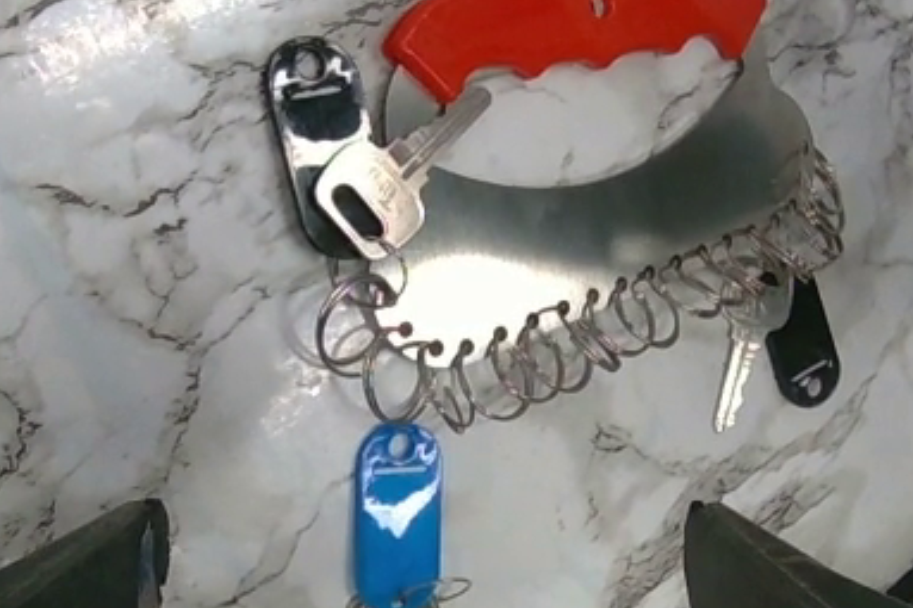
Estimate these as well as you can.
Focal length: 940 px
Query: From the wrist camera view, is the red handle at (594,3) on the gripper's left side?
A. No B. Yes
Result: A
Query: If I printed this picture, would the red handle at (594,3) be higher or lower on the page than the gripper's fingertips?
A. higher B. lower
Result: A
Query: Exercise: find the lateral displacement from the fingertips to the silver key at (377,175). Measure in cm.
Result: 1.2 cm to the left.
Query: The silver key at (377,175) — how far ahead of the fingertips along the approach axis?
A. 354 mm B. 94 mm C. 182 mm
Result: B
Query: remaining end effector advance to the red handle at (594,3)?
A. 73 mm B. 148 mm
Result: B
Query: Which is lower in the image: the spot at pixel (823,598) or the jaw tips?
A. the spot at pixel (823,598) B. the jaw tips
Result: A
